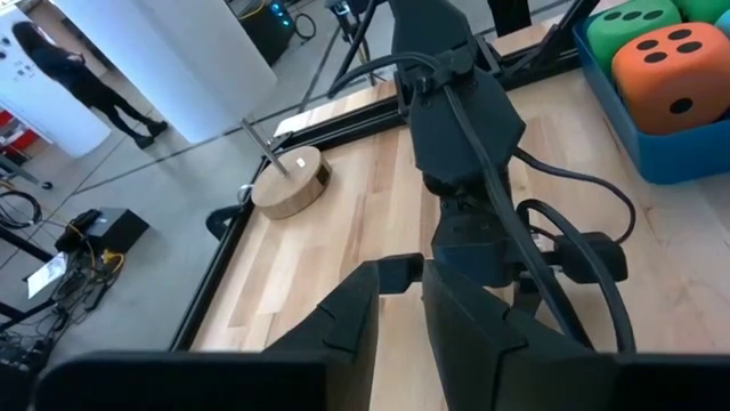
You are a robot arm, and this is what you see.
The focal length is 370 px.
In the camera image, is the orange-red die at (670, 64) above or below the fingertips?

In the camera image, the orange-red die at (670, 64) is above the fingertips.

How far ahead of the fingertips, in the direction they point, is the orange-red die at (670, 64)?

It's 10.2 in.

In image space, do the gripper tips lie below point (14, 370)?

No.

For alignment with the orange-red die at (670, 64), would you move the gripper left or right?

Looks like right.

